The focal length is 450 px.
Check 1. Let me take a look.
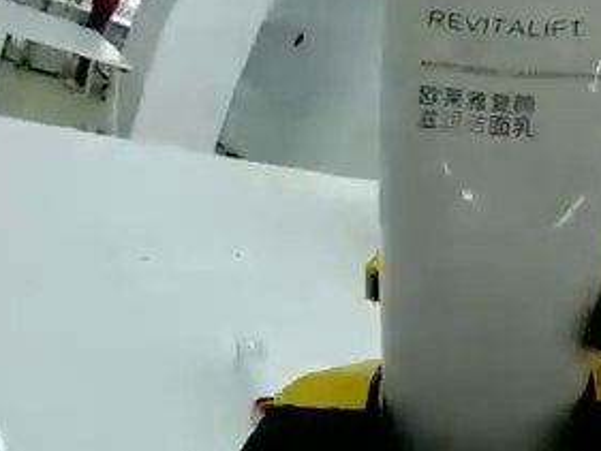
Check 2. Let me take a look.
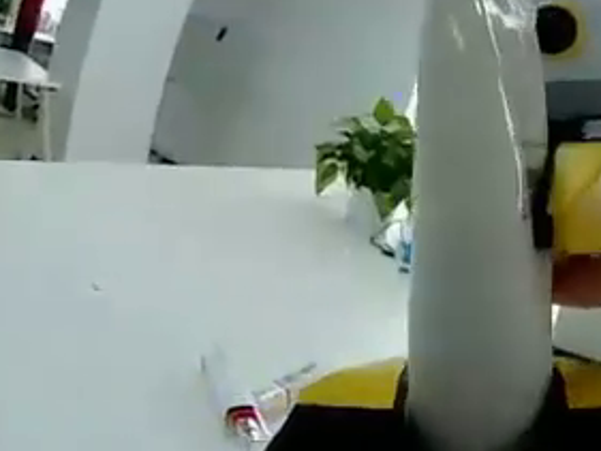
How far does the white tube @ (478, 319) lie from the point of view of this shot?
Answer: 8.1 cm
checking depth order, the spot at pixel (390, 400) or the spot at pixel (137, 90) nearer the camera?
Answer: The spot at pixel (390, 400)
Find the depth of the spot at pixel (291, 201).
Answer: 141.2 cm
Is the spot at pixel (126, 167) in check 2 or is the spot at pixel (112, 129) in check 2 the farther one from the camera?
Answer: The spot at pixel (112, 129) in check 2
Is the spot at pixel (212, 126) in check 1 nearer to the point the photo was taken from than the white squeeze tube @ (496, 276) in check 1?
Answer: No
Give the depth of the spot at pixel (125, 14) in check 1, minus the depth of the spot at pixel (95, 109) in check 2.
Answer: 212.6 cm
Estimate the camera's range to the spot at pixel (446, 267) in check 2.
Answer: 8.3 cm
